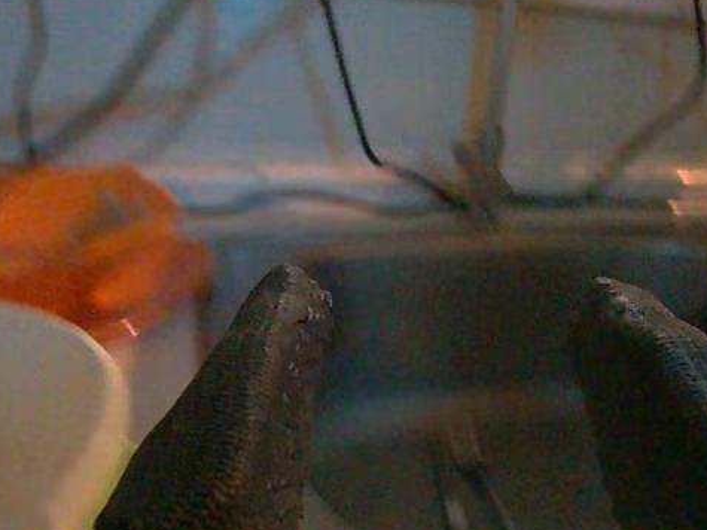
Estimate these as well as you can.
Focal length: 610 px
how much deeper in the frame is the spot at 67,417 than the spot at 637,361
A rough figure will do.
3 in

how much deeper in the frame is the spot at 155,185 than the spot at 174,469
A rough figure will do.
13 in

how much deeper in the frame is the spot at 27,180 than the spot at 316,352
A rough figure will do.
13 in

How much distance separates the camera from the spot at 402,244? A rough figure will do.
20 in

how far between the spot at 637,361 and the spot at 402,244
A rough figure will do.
17 in

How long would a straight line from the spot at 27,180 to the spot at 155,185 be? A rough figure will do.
3 in

